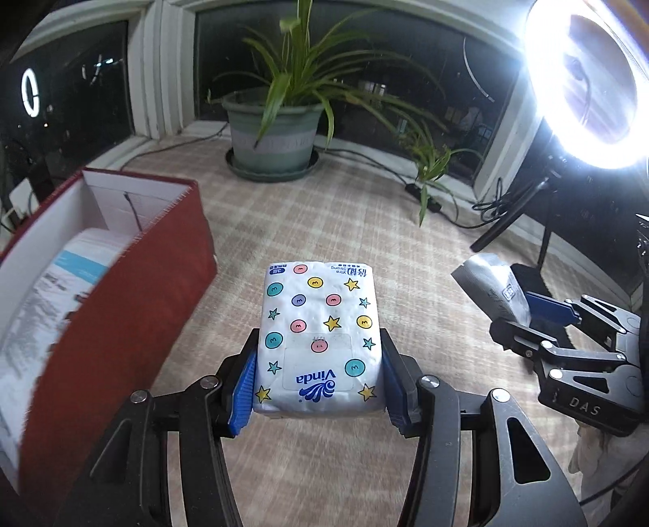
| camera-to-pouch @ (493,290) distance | 13.8 centimeters |
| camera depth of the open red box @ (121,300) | 10.7 centimeters |
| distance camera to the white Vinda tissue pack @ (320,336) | 9.8 centimeters |
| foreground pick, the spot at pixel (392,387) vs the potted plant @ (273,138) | The spot at pixel (392,387) |
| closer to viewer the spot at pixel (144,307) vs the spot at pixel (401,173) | The spot at pixel (144,307) |
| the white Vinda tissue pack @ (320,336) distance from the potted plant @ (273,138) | 28.3 centimeters |
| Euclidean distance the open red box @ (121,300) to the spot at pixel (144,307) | 2.3 centimeters |
